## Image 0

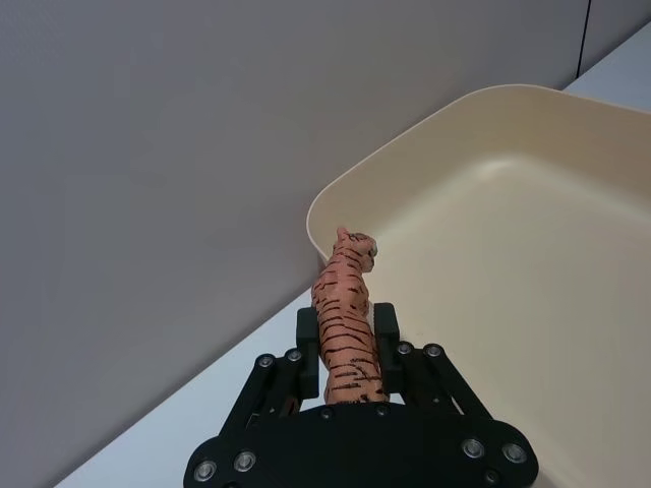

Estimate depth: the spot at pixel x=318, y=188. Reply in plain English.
Depth: 32.3cm.

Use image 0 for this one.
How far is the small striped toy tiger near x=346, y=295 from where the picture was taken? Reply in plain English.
Roughly 16.3cm.

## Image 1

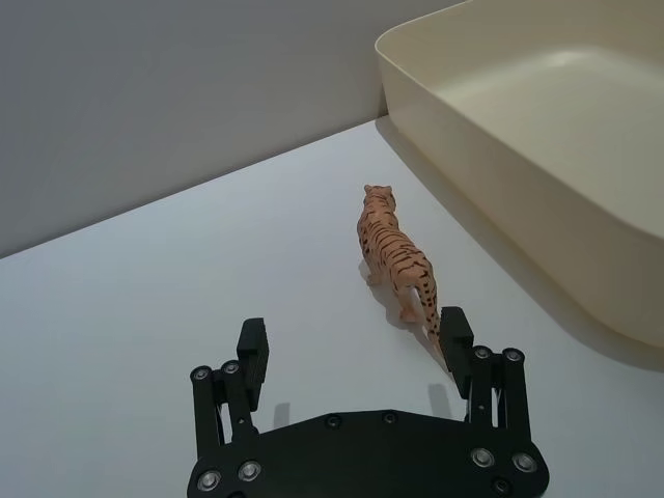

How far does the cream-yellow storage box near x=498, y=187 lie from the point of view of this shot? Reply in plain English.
The depth is 24.3cm.

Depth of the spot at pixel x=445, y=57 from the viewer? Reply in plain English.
I'd estimate 40.4cm.

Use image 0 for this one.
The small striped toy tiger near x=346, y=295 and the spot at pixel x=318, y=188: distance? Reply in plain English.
Looks like 17.2cm.

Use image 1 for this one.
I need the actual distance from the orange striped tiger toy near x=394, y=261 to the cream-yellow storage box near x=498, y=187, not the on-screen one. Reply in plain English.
Best guess: 8.3cm.

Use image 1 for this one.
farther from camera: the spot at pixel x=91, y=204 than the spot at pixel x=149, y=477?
yes

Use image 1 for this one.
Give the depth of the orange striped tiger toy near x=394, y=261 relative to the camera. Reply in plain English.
Close to 21.8cm.

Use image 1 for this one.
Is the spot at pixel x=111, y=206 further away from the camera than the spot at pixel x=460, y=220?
yes

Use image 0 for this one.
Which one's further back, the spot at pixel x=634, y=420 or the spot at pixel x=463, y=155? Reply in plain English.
The spot at pixel x=463, y=155, I'd say.

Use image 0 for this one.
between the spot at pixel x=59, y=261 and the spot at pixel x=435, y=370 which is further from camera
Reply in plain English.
The spot at pixel x=59, y=261, by depth.

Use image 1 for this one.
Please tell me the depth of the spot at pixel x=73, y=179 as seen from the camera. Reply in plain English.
Approximately 35.7cm.

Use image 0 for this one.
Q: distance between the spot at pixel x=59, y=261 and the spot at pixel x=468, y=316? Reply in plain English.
Best guess: 27.4cm.

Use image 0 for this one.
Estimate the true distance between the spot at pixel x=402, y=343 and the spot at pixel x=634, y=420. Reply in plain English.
It's about 18.6cm.

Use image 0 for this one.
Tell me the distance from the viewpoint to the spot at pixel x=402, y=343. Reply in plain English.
It's 15.4cm away.

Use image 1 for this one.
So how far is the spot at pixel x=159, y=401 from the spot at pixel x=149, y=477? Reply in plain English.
Just about 4.1cm.

